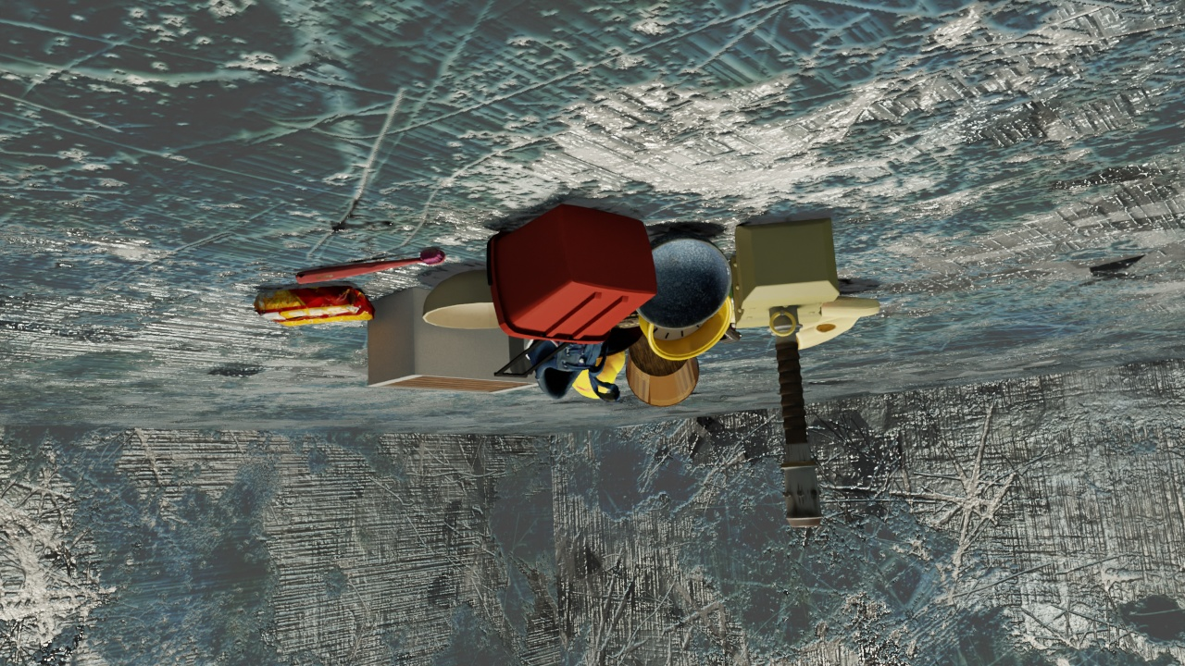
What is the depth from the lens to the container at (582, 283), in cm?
90.0
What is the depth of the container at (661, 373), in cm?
144.7
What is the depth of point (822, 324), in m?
1.196
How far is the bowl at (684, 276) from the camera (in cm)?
95.1
